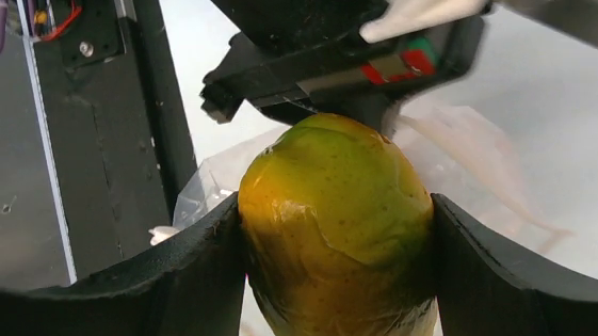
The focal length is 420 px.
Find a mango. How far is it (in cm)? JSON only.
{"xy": [339, 291], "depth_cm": 11.7}
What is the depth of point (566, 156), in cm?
39.0
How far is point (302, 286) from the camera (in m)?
0.118
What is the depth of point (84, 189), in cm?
45.7
